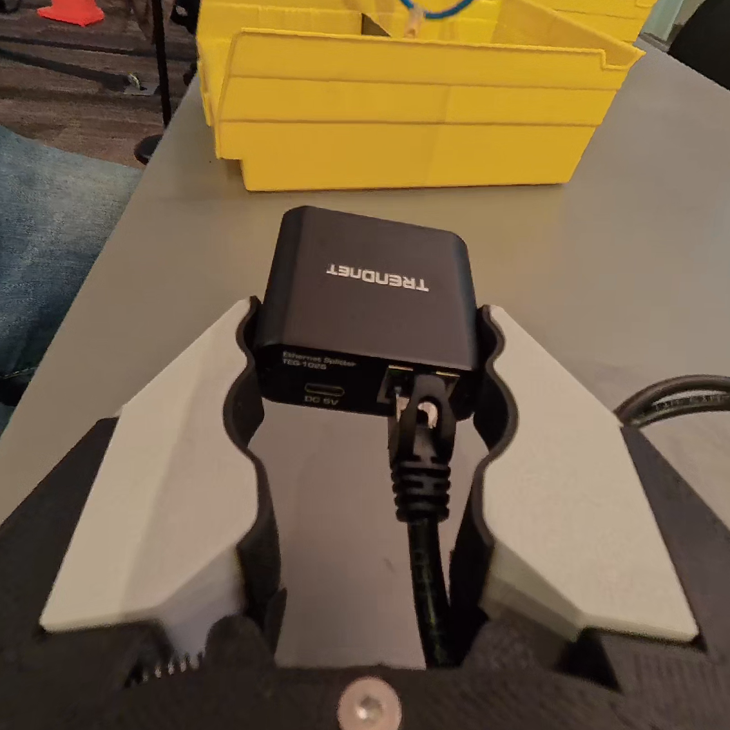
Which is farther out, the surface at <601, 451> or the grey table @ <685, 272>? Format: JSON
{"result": "grey table @ <685, 272>"}
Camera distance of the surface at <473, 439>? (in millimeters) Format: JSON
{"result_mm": 230}
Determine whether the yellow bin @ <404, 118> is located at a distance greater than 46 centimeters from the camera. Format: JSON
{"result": false}
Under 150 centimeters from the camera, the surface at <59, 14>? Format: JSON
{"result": false}
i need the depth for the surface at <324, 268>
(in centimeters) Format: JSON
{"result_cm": 12.4}
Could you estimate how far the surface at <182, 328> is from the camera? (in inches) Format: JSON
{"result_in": 10.2}
